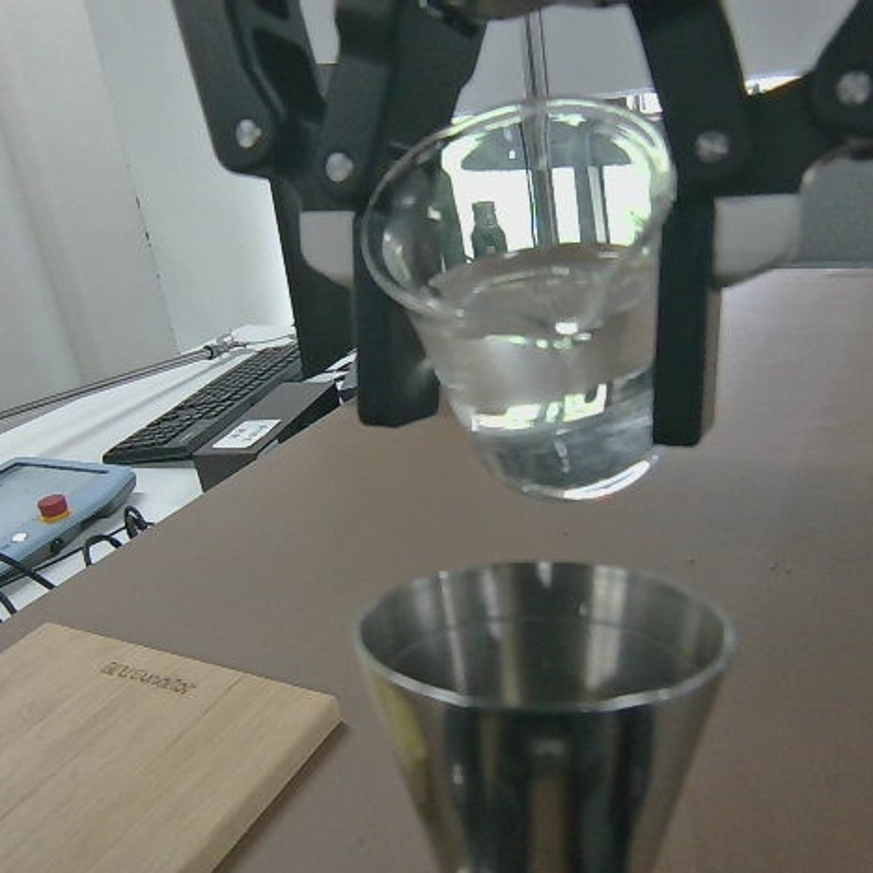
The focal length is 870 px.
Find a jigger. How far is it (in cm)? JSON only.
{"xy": [541, 691], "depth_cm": 26.5}
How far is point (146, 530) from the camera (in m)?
0.725
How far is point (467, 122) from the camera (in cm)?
16.3
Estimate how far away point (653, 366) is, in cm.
16.9
